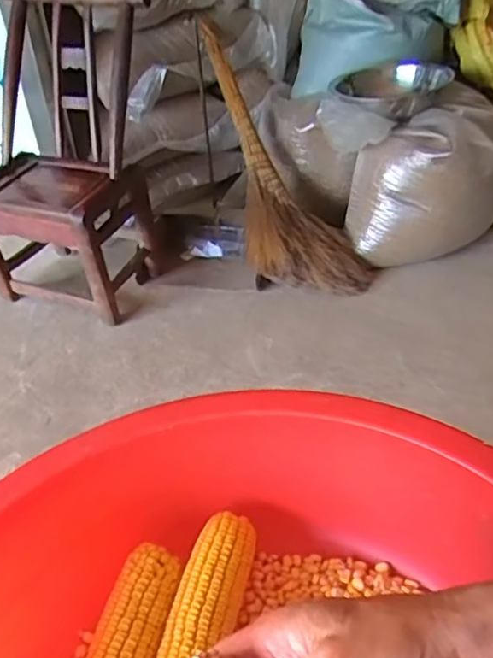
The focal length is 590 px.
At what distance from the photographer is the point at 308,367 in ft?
4.162

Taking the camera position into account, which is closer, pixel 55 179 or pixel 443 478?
pixel 443 478

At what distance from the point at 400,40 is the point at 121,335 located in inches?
37.78

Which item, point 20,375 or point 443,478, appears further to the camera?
point 20,375

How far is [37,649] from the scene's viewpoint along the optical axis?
468mm

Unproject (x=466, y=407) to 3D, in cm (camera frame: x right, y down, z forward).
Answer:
(44.0, 15.6, 116.5)

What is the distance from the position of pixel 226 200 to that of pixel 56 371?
891 mm

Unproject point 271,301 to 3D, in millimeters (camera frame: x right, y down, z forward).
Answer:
(60, -66, 1430)

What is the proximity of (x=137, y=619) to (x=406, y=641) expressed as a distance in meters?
0.242

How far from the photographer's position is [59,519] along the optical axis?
1.568 feet

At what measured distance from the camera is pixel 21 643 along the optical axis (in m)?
0.459

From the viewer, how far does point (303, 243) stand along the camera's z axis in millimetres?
1442

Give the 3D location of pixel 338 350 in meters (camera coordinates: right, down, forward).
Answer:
(0.204, 0.049, 1.298)

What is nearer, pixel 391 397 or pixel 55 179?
pixel 391 397

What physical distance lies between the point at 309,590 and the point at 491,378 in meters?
0.859

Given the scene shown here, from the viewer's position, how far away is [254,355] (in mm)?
1288

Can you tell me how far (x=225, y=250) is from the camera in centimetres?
160.5

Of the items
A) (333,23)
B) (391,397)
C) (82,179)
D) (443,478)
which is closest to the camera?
(443,478)

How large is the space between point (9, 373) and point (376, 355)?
799 millimetres

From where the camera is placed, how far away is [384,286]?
4.868 ft

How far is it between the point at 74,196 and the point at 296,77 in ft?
2.415

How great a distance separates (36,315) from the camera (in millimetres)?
1478

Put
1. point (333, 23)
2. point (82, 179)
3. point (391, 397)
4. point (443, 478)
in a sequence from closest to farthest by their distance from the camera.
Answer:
point (443, 478), point (391, 397), point (82, 179), point (333, 23)
